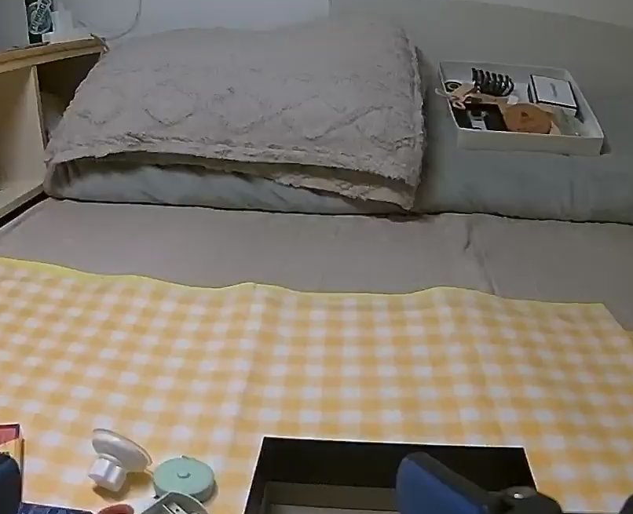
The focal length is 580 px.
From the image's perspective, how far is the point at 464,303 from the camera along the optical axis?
2.418 feet

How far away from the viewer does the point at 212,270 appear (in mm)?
851

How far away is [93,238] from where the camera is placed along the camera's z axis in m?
0.917

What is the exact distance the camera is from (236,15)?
4.300 feet

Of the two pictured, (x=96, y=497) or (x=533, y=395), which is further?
(x=533, y=395)

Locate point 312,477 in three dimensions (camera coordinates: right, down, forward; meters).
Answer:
(0.000, 0.165, 0.419)

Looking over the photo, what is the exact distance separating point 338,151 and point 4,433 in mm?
729

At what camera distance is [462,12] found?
1256 millimetres

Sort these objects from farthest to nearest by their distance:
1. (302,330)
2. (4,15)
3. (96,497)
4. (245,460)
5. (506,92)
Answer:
(4,15), (506,92), (302,330), (245,460), (96,497)

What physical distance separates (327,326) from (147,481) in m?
0.319

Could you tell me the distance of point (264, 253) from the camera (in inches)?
36.20

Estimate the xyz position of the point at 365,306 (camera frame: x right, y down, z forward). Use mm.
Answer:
(64, 63, 753)

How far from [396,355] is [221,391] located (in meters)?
0.200

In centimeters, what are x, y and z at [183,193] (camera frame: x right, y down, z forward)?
(-24.7, -12.2, 107.8)

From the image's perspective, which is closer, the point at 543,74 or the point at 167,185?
the point at 167,185

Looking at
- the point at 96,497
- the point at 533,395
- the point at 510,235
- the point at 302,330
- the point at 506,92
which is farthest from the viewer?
the point at 506,92

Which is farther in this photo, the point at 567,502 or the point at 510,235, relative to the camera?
the point at 510,235

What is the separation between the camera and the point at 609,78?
127.1 centimetres

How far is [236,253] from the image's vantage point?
0.915 metres

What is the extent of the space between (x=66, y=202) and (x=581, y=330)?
0.934 meters

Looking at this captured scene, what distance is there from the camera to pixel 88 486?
43.3cm

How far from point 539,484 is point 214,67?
902mm

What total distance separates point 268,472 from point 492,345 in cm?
34.5
